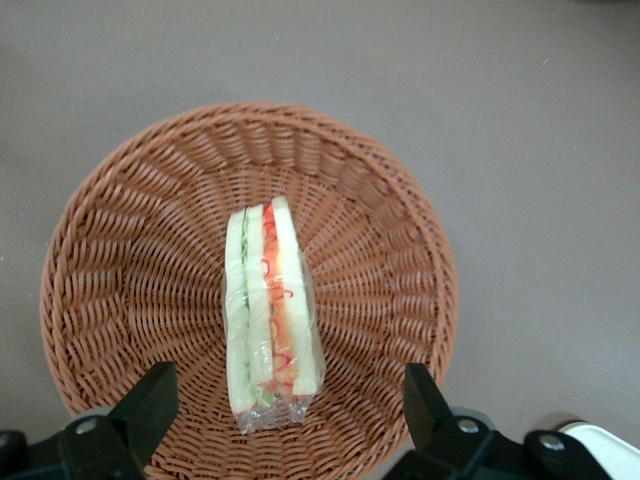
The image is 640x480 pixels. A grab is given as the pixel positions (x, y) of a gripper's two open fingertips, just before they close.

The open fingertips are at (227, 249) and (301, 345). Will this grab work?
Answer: No

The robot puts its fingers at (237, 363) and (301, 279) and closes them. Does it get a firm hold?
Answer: No

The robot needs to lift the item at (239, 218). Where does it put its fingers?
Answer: [[204, 309], [324, 286]]

